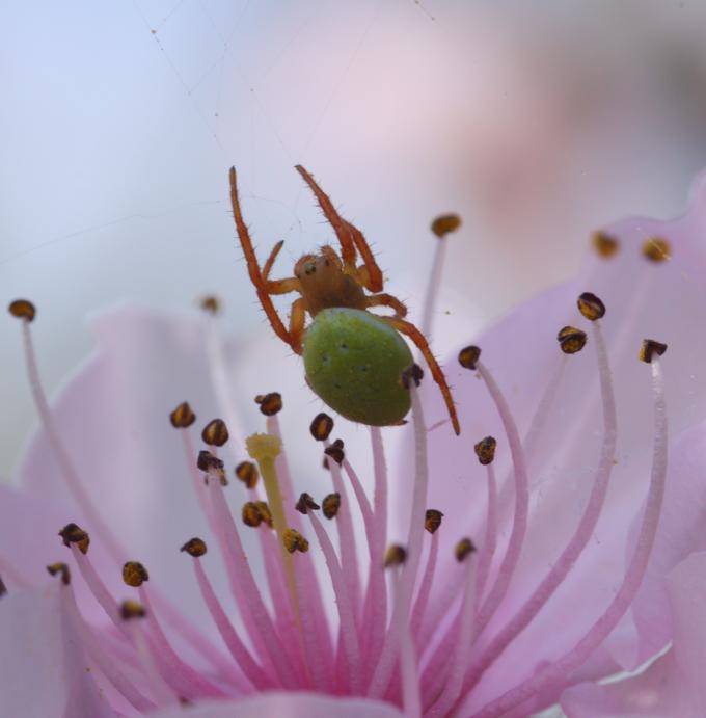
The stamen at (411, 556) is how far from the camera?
0.06 metres.
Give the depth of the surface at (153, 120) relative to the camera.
0.08 metres.
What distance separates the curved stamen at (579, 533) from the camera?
0.06 metres.
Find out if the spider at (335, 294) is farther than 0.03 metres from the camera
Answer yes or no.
Yes.
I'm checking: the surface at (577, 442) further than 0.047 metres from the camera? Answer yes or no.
Yes.
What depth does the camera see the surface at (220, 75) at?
0.07 metres.
